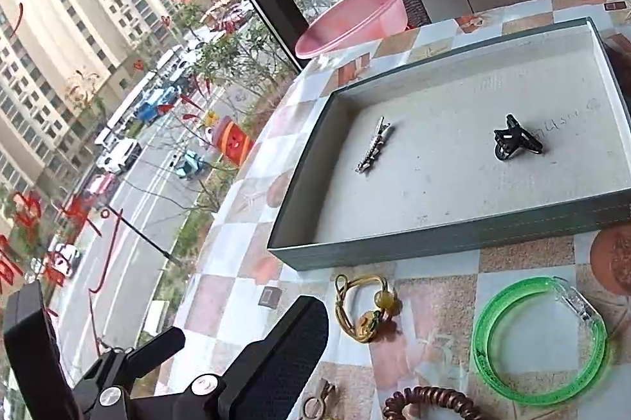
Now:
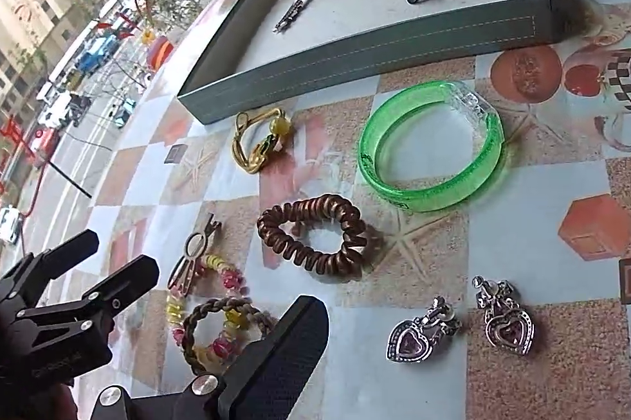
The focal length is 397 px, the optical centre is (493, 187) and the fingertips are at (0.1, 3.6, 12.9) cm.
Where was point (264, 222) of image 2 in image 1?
[387, 406]
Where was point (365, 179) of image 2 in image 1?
[480, 373]
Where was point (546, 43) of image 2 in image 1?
out of view
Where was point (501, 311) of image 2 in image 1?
out of view
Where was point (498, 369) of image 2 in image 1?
out of view
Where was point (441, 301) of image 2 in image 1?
out of view
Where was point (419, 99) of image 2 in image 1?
[525, 291]
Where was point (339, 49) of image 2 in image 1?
[439, 232]
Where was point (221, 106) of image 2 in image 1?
[315, 261]
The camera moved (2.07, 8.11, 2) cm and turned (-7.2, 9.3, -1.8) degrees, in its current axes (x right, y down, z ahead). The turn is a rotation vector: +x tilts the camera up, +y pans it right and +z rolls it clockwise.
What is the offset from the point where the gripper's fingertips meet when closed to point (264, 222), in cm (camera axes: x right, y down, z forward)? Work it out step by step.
Match in image 1: (387, 406)
Lens distortion: too large to triangulate
Depth ≈ 16.9 cm
Right of the camera ≈ -11.1 cm
Down from the camera ≈ 1.7 cm
From the fingertips = (right, down, depth) - fingertips = (-11.1, 1.7, 16.9) - (0.1, 3.6, 12.9) = (-11.2, -1.9, 4.0) cm
If I closed now, would that point be between the fingertips? no
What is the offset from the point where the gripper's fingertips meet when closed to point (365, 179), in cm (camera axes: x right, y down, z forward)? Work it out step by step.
Match in image 1: (480, 373)
Lens distortion: too large to triangulate
Depth ≈ 18.3 cm
Right of the camera ≈ -6.1 cm
Down from the camera ≈ -0.4 cm
From the fingertips = (right, down, depth) - fingertips = (-6.1, -0.4, 18.3) - (0.1, 3.6, 12.9) = (-6.2, -4.0, 5.4) cm
If I closed now, would that point be between the fingertips? no
